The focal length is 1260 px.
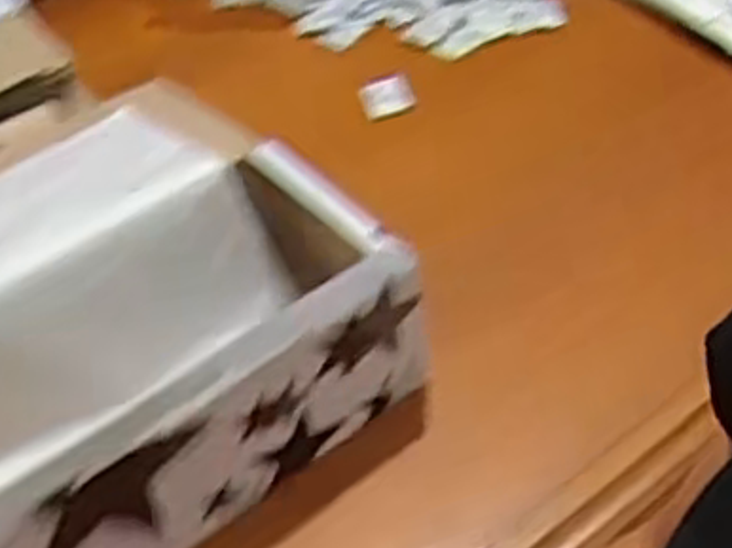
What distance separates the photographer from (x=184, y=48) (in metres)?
1.026

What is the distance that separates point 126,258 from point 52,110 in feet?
0.543

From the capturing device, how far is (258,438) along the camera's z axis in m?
0.693

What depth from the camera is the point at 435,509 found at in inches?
27.90

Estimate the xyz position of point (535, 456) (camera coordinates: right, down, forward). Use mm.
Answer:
(98, 105, 728)

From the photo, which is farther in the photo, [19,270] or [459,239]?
[459,239]

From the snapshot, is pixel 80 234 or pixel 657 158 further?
pixel 657 158

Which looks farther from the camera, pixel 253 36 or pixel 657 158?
pixel 253 36

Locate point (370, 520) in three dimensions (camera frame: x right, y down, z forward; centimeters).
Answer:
(0.3, 13.6, 70.7)

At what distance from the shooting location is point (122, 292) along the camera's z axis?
760 mm

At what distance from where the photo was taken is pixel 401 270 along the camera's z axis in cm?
69.9

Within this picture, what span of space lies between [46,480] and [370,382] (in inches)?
7.74

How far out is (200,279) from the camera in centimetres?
76.8

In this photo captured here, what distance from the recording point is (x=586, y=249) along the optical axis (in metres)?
0.854

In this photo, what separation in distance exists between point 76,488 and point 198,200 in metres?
0.214

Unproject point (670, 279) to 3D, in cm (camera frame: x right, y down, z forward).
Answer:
(19.9, 0.4, 81.4)

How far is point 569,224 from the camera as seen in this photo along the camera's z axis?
87.1 cm

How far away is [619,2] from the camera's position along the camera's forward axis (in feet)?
3.394

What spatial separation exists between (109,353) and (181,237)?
3.14 inches

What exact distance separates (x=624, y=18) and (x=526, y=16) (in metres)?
0.082

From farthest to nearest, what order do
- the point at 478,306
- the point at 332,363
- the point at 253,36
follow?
the point at 253,36 > the point at 478,306 > the point at 332,363

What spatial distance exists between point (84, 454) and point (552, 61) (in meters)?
0.542

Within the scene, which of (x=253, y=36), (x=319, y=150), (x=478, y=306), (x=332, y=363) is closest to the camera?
(x=332, y=363)
